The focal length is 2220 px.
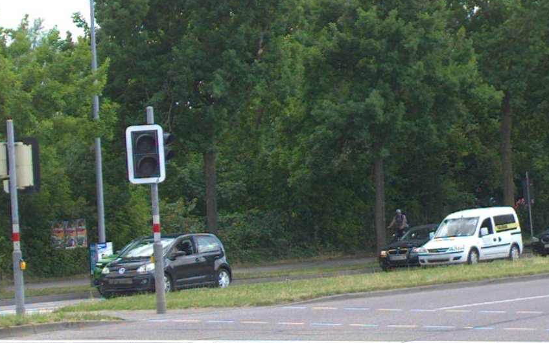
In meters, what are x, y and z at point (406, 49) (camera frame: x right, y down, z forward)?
(4.27, -3.92, 71.94)

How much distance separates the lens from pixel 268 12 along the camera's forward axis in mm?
62909

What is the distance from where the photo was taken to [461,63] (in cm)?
7355

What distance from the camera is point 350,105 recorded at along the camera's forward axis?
71.0m

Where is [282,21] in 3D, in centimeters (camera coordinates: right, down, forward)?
(23, -433, 6431)

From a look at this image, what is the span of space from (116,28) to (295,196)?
18913mm

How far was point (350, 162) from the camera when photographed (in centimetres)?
7841

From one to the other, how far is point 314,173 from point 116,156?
22.1 ft

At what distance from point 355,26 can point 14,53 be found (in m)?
18.2

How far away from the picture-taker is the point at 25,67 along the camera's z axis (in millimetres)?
53519

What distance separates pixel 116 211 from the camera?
6901 centimetres

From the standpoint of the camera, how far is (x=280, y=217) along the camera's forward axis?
77.4m

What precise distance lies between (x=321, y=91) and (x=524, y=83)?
7878mm

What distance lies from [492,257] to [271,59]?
485 inches

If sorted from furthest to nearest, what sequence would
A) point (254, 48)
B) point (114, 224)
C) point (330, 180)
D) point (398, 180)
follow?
point (330, 180) → point (398, 180) → point (114, 224) → point (254, 48)

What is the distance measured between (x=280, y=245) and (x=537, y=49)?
37.2 feet

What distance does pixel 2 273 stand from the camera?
64016 mm

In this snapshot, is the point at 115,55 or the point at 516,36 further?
the point at 516,36

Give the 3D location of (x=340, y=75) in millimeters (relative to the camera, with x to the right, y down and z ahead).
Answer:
(2141, -3102, 72042)

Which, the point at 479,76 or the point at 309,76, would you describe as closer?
the point at 309,76

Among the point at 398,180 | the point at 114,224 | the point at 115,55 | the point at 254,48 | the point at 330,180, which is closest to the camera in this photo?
the point at 115,55

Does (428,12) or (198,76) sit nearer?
(198,76)

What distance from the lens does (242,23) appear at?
6282cm
